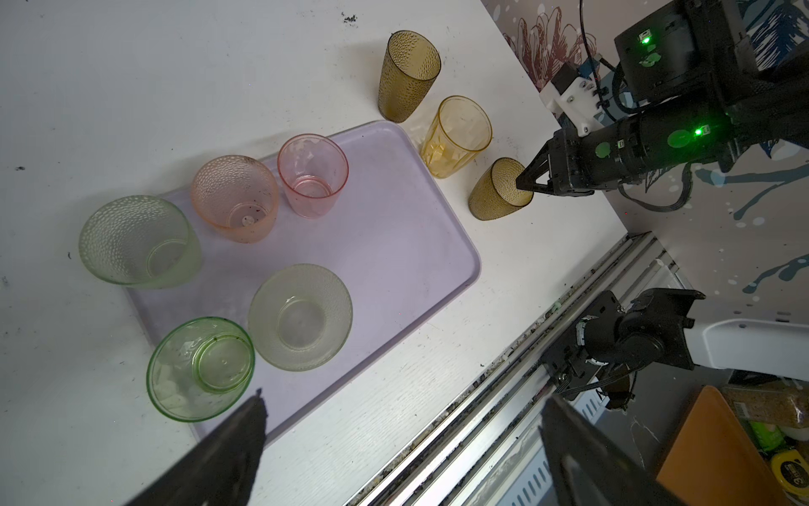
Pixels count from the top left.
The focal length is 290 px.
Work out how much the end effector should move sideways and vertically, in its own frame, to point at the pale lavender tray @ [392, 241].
0.011 m to the left and 0.084 m down
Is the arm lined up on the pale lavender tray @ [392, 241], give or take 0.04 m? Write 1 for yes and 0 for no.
0
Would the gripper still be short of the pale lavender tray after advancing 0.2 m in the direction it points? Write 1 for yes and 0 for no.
1
